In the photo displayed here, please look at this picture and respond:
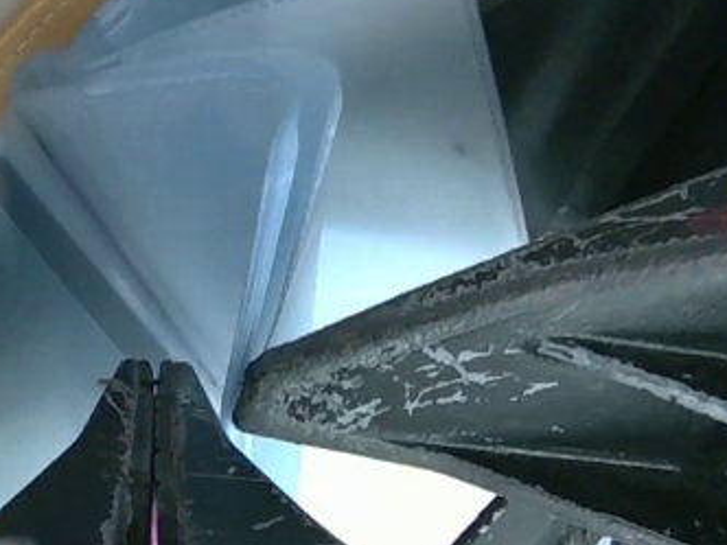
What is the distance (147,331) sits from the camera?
16.1 centimetres

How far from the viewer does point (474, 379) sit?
11.7 cm

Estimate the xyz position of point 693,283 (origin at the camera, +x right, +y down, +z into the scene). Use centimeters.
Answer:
(3.5, 0.1, 11.2)

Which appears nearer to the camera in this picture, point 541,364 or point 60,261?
point 541,364

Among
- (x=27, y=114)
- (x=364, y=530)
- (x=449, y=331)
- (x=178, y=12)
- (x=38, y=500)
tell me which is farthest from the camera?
(x=364, y=530)

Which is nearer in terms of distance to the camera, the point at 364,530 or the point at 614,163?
the point at 614,163

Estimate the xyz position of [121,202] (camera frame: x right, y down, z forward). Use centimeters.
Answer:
(-3.8, -1.1, 14.3)

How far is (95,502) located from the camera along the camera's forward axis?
3.42 inches

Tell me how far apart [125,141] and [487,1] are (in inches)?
2.20

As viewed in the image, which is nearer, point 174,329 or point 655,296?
point 655,296

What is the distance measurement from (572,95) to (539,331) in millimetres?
56

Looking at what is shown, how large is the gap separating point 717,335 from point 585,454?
2.3 centimetres

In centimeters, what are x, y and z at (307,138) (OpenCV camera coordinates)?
(-0.9, -2.0, 14.2)

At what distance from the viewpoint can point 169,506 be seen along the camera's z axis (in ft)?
0.289

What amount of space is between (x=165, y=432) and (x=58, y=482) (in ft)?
0.067

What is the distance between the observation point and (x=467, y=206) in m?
0.154

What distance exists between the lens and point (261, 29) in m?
0.143

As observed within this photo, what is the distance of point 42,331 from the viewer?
0.492 ft

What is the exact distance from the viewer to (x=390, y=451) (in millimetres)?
124

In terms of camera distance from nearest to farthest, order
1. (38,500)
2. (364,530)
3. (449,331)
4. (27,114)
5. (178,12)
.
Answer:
(38,500) < (449,331) < (27,114) < (178,12) < (364,530)

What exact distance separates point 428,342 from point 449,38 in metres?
0.052

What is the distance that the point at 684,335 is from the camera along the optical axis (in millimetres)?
120
